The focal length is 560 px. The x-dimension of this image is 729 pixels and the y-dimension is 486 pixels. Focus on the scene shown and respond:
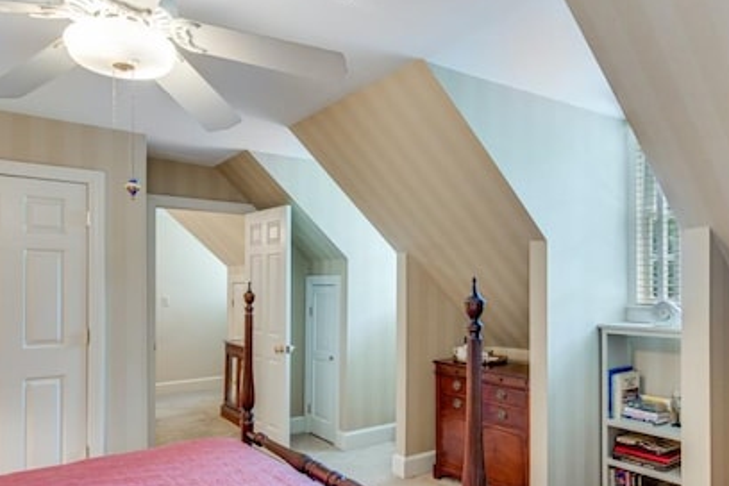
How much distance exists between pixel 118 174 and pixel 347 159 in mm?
1520

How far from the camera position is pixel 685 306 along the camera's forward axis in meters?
2.28

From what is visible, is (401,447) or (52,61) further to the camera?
(401,447)

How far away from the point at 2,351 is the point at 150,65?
2428 millimetres

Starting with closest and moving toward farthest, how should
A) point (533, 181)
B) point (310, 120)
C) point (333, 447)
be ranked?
point (533, 181) < point (310, 120) < point (333, 447)

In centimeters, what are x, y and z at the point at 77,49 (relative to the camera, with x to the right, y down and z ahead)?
(-83, -56, 182)

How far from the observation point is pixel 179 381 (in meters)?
7.42

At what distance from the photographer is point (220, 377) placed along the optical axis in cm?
766

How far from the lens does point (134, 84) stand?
312cm

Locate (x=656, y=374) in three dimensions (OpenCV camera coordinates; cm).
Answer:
(178, 80, 318)

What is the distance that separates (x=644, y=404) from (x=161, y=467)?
8.43 ft

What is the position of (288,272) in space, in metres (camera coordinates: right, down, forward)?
(-0.58, 0.24, 4.56)

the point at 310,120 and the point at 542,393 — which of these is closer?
the point at 542,393

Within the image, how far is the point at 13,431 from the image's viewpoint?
3.48 m

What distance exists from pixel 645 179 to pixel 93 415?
374 cm

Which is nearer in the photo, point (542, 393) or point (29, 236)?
point (542, 393)

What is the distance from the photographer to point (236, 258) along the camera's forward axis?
6535 mm

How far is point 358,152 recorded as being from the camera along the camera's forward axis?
3432mm

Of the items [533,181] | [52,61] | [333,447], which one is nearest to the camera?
[52,61]

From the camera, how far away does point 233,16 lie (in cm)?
229

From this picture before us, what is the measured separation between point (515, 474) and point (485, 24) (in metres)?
2.59

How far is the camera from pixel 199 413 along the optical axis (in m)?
6.32

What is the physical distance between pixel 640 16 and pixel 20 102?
3276mm
